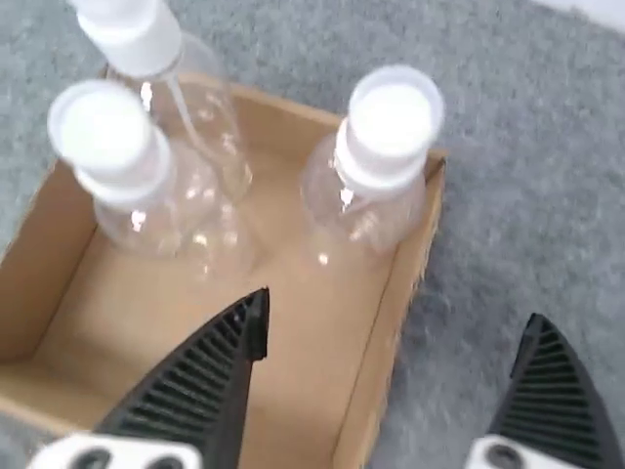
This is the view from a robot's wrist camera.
Give me the depth of the point at (199, 214). Answer in inches. No need to be exact. Return JSON. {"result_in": 6}
Give me the depth of the point at (269, 92). Answer in inches. No need to be exact. Return JSON. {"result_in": 10}
Give me the depth of the point at (454, 151). Answer in inches. No need to be exact. Return JSON. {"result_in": 10}
Give me the depth of the point at (521, 371). Answer in inches. No need to be exact. Return JSON. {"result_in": 4}
Give me the depth of the point at (186, 326). Answer in inches. No need to be exact. Return JSON. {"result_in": 9}
Give me the depth of the point at (426, 91). Answer in inches. No need to be exact. Return JSON. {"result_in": 4}
Where along the depth axis is the point at (473, 385), counting from the camera? Answer in inches. No need to be exact. Return JSON. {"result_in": 8}
